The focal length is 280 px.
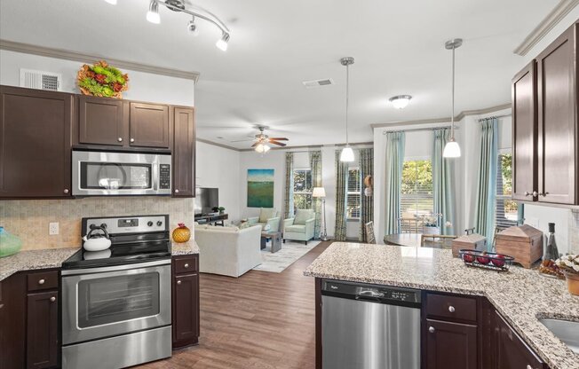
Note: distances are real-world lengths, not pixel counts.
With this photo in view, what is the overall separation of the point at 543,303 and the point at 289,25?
2.43m

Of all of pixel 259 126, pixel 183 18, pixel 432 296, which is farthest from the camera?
pixel 259 126

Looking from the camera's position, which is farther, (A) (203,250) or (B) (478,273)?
(A) (203,250)

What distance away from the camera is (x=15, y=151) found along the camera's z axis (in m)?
2.30

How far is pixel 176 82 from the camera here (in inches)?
122

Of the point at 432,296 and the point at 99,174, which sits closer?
the point at 432,296

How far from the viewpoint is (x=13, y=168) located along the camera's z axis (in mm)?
2293

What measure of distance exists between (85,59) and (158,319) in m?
2.54

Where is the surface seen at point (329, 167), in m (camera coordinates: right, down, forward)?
(1.17, -0.51, 8.33)

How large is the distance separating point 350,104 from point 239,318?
3.35 m

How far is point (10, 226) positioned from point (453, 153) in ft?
13.1

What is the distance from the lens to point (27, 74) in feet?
8.28

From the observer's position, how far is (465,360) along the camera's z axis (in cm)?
162

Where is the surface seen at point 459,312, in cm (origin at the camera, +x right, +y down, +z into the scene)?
(99, 75, 164)

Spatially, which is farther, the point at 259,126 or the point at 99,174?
the point at 259,126

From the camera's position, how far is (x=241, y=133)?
663 cm

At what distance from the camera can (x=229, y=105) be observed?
4465 mm

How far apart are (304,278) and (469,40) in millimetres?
3748

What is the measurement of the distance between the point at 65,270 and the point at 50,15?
1933 millimetres

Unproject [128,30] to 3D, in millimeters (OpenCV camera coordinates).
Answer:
(-1322, -1263, 2299)

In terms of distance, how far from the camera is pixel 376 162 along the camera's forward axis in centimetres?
557

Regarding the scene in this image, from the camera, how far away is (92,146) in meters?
2.52

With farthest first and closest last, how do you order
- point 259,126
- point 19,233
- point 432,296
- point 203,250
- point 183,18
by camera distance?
1. point 259,126
2. point 203,250
3. point 19,233
4. point 183,18
5. point 432,296
